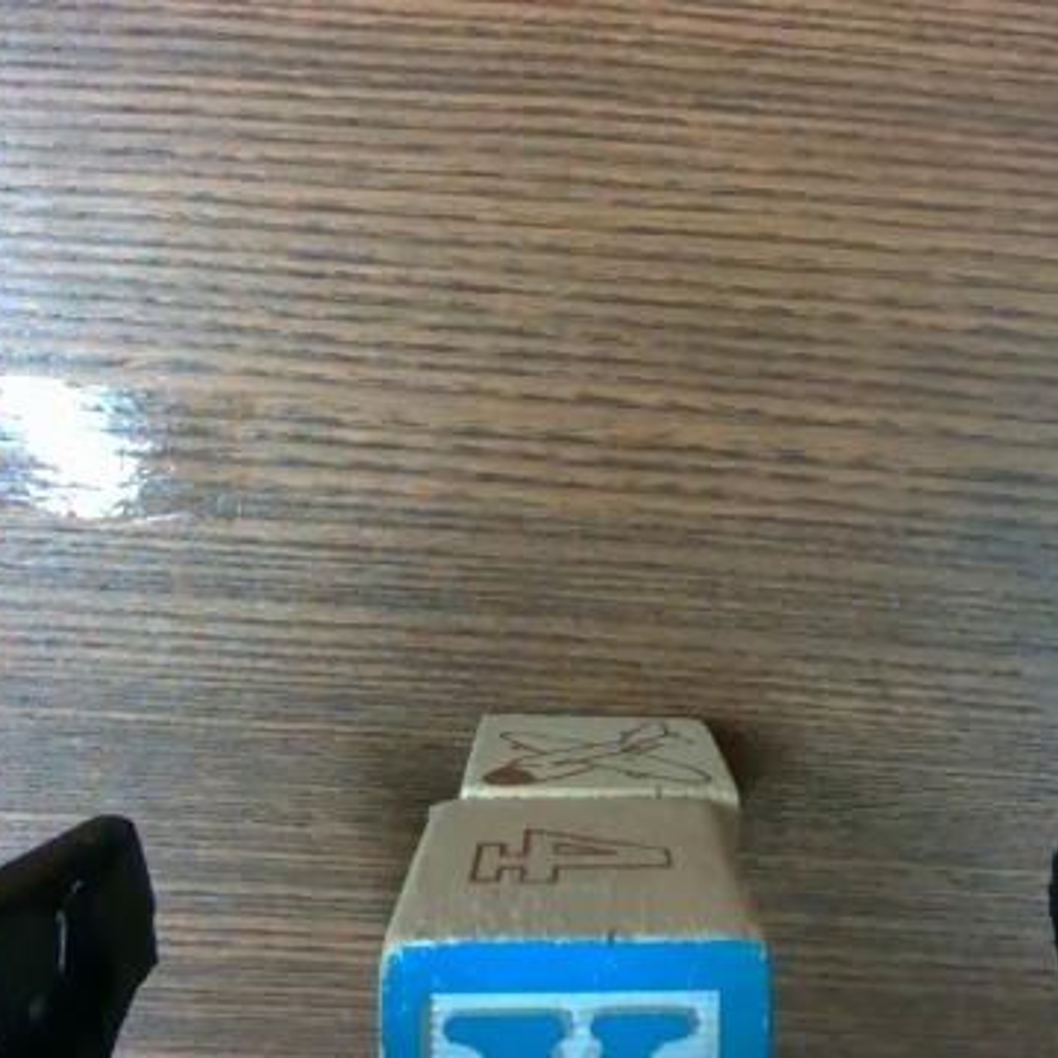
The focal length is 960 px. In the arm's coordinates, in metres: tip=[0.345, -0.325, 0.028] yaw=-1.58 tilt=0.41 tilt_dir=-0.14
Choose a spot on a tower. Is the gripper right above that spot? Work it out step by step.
Tower: pixel (571, 918)
Spot straight below the gripper: (609, 868)
Offset right in the picture ~ -0.004 m
Offset up in the picture ~ 0.002 m
Picture right, in the arm's axes = (cos(yaw), sin(yaw)) = (cos(-1.58), sin(-1.58)) = (-0.009, -1.000)
Picture up, in the arm's axes = (-sin(yaw), cos(yaw)) = (1.000, -0.009)
Move = offset right * picture right + offset up * picture up = -0.004 * (-0.009, -1.000) + 0.002 * (1.000, -0.009) = (0.002, 0.004) m
Goal = tip + move = (0.345, -0.325) + (0.002, 0.004) = (0.347, -0.321) m
Distance to move = sqrt(0.002**2 + 0.004**2) = 0.004 m
Lined up (within 0.02 m)? 0.004 < 0.02, so yes
